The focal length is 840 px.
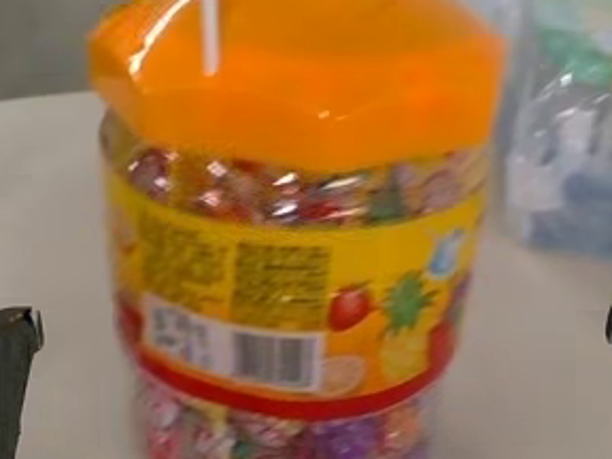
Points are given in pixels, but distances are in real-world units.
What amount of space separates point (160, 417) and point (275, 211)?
0.351ft

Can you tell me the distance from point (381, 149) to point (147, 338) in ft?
0.358

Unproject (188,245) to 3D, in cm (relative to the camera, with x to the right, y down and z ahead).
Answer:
(-3.7, 0.5, 26.5)

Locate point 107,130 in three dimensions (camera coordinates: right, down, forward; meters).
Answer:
(-0.068, -0.033, 0.287)

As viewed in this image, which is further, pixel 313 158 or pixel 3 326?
pixel 313 158

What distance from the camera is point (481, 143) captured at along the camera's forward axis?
0.890 ft

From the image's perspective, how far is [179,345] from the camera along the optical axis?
28.6 cm

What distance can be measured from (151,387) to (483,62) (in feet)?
0.541

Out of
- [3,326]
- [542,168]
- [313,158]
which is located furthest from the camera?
[542,168]

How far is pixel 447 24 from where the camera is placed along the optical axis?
0.876 ft

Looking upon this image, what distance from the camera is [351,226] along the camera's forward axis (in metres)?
0.258

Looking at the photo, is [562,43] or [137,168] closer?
[137,168]

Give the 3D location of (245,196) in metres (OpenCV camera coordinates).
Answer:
(-0.018, -0.010, 0.254)

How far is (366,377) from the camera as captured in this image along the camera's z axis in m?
0.286

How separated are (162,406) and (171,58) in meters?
0.132

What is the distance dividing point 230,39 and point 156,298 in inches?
3.55

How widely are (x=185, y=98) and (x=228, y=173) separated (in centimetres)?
2.5

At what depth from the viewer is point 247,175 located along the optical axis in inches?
9.95

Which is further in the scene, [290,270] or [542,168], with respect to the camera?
[542,168]

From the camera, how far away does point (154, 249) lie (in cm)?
27.4

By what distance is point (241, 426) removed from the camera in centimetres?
29.5

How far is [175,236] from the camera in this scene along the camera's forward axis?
0.266 m

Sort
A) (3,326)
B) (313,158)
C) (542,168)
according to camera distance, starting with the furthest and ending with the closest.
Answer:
(542,168)
(313,158)
(3,326)
